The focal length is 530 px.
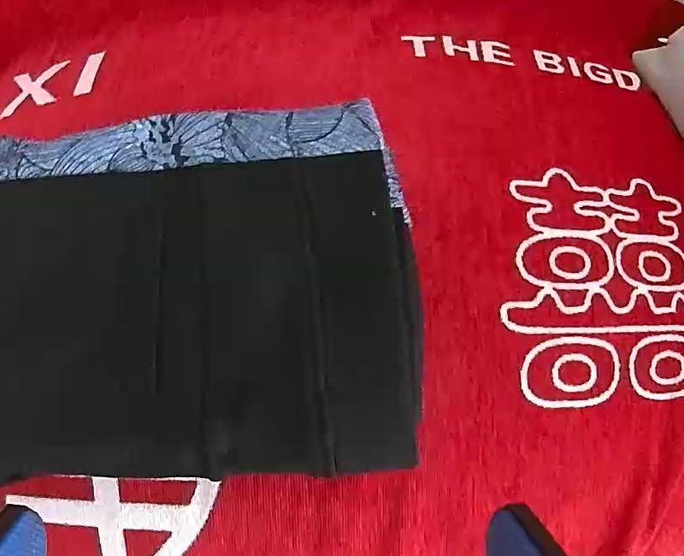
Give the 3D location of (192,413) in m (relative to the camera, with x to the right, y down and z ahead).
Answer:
(-0.069, 0.062, 0.231)

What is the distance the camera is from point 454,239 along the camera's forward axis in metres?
0.34

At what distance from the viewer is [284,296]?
25.0cm

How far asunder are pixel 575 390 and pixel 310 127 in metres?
0.23

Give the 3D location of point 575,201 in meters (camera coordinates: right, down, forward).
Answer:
(0.172, -0.060, 0.359)

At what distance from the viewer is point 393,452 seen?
236 mm

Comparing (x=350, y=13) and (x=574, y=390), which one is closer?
(x=574, y=390)

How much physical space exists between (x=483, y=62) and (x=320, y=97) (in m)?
0.14

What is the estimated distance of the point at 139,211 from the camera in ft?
0.85

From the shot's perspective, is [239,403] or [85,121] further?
[85,121]

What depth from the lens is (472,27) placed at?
0.41m

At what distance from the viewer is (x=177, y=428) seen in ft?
0.75

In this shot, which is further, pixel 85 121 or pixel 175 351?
pixel 85 121

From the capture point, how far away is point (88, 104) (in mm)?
370

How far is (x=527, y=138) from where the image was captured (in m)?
0.38

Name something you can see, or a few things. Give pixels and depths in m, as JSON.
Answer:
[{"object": "packet", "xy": [167, 324], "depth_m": 0.243}]

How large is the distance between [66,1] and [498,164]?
1.187 ft

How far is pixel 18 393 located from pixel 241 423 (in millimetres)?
117
